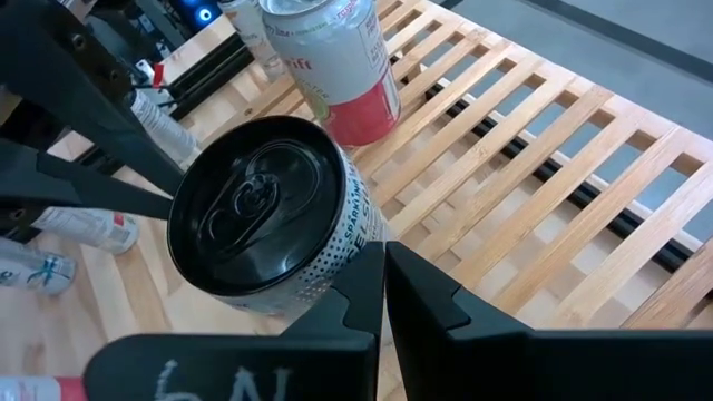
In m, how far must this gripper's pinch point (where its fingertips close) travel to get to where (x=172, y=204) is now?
0.069

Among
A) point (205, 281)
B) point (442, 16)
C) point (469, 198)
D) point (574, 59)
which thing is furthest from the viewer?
point (574, 59)

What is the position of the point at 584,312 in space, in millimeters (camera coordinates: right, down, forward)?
(124, 61, 194)

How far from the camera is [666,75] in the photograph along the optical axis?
51.01 inches

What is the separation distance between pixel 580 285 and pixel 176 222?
206mm

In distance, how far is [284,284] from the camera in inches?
3.68

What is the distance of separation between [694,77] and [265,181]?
5.698 ft

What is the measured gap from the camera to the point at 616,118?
0.236m

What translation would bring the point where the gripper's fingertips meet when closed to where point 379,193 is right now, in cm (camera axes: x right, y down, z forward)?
(0.7, -2.3, 15.2)

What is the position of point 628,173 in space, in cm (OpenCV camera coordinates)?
(16.8, -1.6, 21.9)

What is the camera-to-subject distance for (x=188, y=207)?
0.365ft

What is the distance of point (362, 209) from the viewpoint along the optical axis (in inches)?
4.16

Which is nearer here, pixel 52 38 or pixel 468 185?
pixel 52 38

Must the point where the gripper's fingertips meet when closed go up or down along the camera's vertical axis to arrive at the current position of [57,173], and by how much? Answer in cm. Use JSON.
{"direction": "up", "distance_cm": 2.6}

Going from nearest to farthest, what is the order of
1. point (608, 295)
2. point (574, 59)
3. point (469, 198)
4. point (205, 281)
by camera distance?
point (205, 281)
point (608, 295)
point (469, 198)
point (574, 59)

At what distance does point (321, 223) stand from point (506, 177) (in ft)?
0.598

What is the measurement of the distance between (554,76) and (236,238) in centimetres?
26.2

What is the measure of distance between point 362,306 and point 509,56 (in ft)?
0.924

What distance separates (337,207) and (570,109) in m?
0.226

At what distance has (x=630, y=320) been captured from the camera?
0.616 ft

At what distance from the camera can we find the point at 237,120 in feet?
1.116

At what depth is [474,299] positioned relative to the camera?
2.73 inches

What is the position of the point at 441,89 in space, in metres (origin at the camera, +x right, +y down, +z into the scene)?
(0.071, -0.090, 0.297)

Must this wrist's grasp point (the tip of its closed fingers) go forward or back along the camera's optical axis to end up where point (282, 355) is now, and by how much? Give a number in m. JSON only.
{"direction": "back", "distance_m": 0.074}

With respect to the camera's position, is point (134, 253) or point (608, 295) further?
point (134, 253)

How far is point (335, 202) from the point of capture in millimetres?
98

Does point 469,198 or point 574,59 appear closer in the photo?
point 469,198
